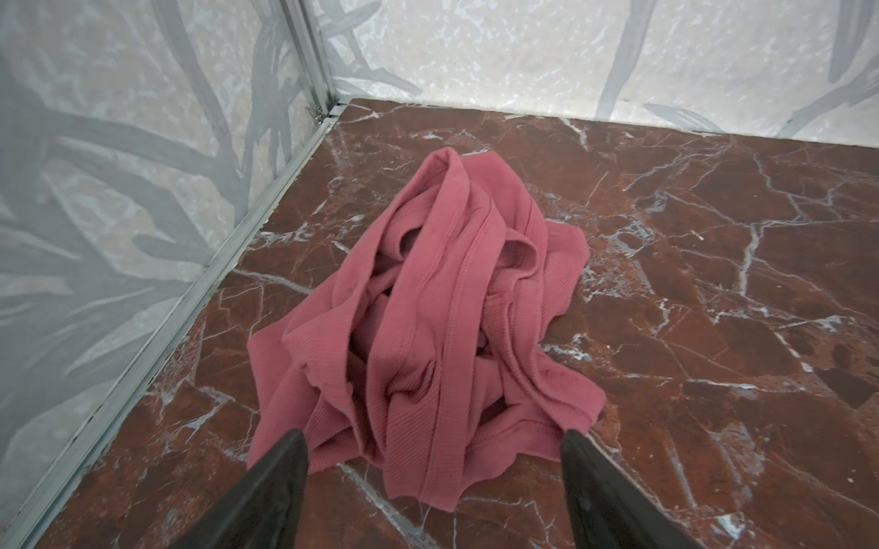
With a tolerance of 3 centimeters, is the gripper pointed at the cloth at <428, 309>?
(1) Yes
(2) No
1
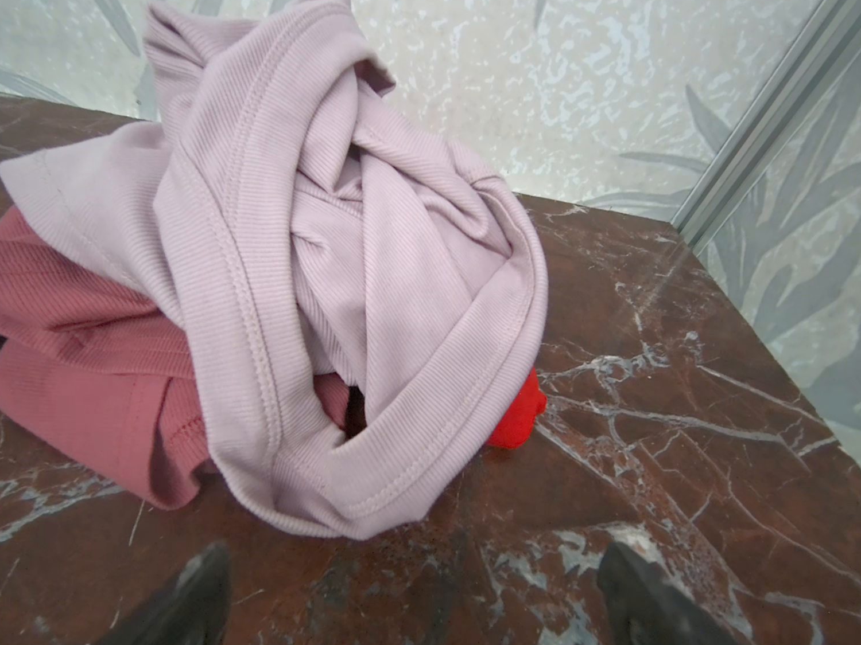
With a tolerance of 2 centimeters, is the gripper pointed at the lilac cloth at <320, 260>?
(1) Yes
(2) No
2
